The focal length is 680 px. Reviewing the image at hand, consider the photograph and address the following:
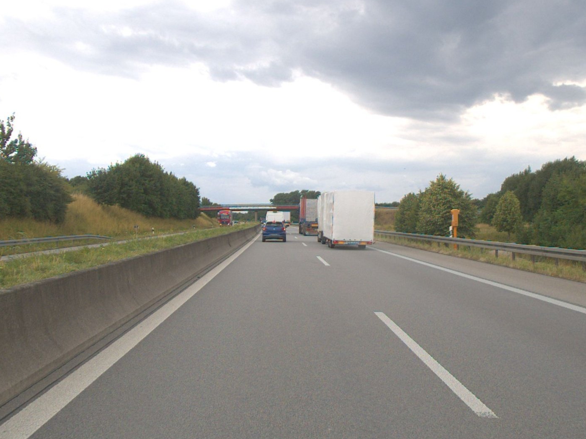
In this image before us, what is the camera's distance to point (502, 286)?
53.5 feet

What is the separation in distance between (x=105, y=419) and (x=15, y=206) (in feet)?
183

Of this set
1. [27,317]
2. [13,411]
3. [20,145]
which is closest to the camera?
[13,411]

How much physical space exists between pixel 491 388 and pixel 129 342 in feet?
14.6

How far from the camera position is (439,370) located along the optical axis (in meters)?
7.00

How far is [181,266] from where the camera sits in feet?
54.8

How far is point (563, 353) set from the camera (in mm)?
7962

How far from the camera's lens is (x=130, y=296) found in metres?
10.8

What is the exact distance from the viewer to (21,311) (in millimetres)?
6562

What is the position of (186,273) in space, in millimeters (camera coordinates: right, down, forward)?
(-2619, 1266, 16655)

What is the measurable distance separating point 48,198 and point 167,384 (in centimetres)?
6076

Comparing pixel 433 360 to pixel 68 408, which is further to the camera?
pixel 433 360

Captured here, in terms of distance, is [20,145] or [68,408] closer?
[68,408]

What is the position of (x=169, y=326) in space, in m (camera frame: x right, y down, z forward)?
(-1.78, 1.47, 9.72)

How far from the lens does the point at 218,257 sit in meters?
25.4

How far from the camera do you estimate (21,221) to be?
57661mm

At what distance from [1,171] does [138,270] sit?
47.7m

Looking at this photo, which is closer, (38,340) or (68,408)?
(68,408)

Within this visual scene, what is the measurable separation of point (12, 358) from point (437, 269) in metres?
17.3

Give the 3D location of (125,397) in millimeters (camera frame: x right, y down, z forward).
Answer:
(-1441, 1465, 5835)

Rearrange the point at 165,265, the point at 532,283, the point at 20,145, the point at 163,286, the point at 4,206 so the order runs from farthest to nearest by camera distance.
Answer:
1. the point at 20,145
2. the point at 4,206
3. the point at 532,283
4. the point at 165,265
5. the point at 163,286

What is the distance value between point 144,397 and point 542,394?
3530 millimetres

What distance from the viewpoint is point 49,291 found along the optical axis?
288 inches
